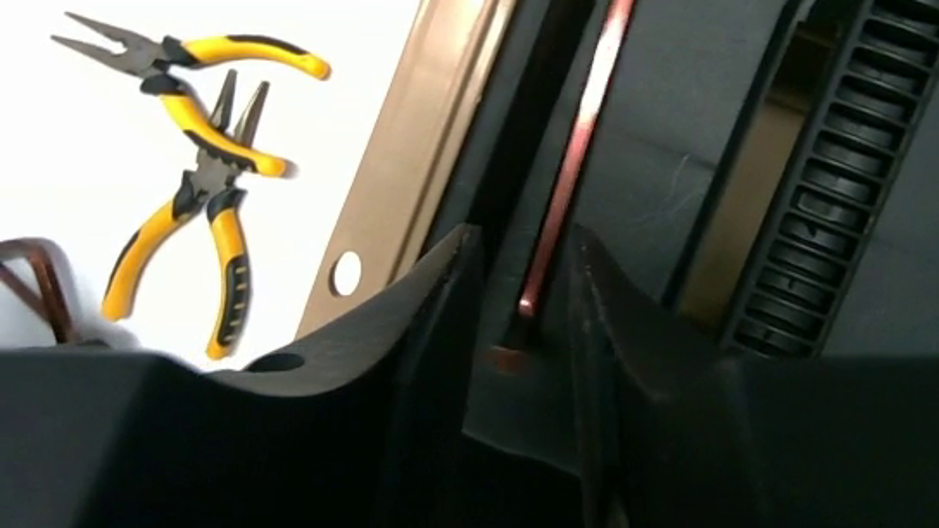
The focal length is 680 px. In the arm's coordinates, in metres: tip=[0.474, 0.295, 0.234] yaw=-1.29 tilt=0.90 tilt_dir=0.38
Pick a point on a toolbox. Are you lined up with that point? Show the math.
Toolbox: pixel (453, 73)
Spot straight below the gripper: (564, 216)
Error right in the image ≈ -0.027 m
Error up in the image ≈ 0.042 m
Image right, in the arm's axes = (cos(yaw), sin(yaw)) = (cos(-1.29), sin(-1.29)) = (0.277, -0.961)
Image up, in the arm's axes = (-sin(yaw), cos(yaw)) = (0.961, 0.277)
Move = error right × image right + error up × image up = -0.027 × (0.277, -0.961) + 0.042 × (0.961, 0.277) = (0.033, 0.038) m
Goal = tip + move = (0.474, 0.295) + (0.033, 0.038) = (0.507, 0.333) m
Distance to move = √(0.033² + 0.038²) = 0.050 m
Lined up (within 0.02 m)? 0.050 ≥ 0.02, so no
